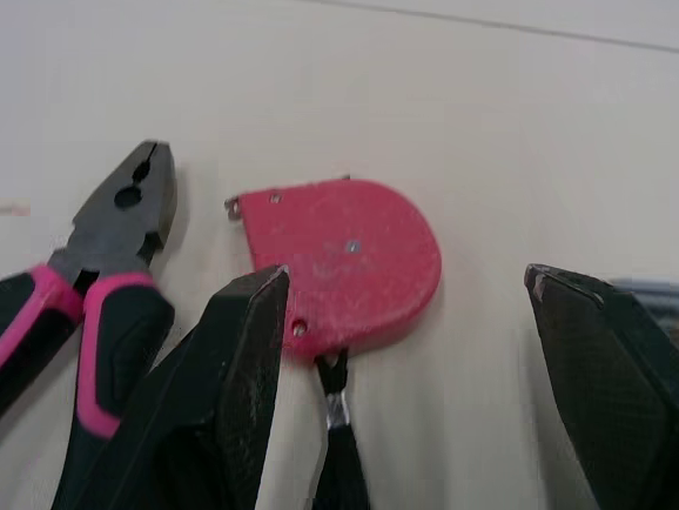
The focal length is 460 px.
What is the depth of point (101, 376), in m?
0.112
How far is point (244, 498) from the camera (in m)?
0.068
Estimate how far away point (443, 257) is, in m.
0.163
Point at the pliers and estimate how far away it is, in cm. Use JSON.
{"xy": [95, 282], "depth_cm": 12.8}
